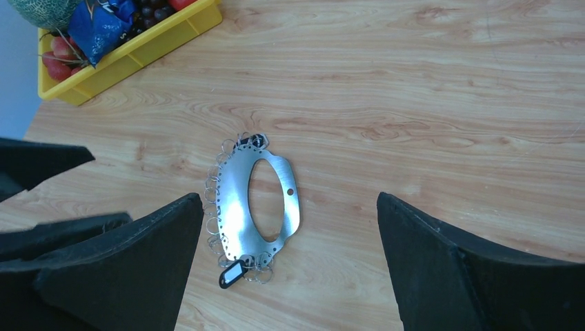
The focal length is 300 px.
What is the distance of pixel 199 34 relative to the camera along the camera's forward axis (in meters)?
0.537

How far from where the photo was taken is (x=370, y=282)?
0.331 m

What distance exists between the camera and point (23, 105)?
636mm

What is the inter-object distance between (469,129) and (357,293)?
23.3cm

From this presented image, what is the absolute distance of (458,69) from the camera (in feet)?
1.239

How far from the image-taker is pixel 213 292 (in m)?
0.381

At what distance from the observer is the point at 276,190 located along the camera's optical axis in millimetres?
400

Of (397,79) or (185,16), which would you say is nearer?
(397,79)

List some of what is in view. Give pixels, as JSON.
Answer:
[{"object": "keyring", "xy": [235, 200]}]

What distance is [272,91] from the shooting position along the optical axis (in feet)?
1.488

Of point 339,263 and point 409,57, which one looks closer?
point 339,263

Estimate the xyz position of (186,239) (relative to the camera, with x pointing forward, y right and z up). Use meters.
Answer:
(0.128, -0.045, -0.033)

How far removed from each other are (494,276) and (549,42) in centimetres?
43.3

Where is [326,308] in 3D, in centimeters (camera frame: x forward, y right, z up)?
(33.6, 4.2, -16.5)

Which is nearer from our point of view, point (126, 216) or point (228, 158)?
point (126, 216)

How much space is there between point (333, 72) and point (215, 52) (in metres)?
0.219

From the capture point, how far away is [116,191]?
0.484 metres

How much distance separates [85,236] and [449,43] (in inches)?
17.77
